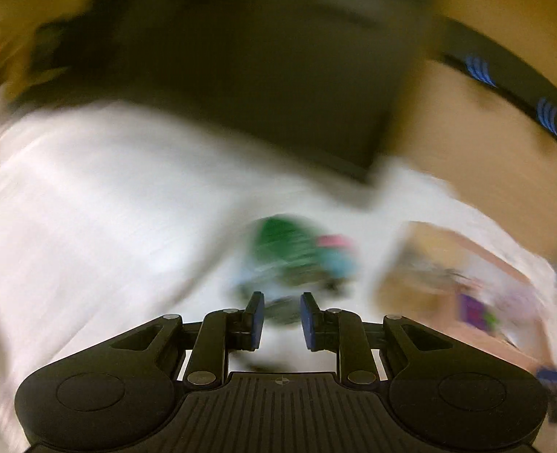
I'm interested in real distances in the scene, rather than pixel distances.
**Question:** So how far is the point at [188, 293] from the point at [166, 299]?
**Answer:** roughly 2.3 cm

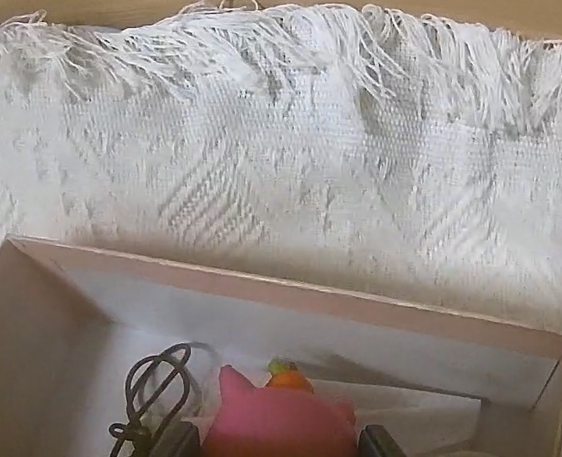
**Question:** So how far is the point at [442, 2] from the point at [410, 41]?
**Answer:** roughly 2.0 cm

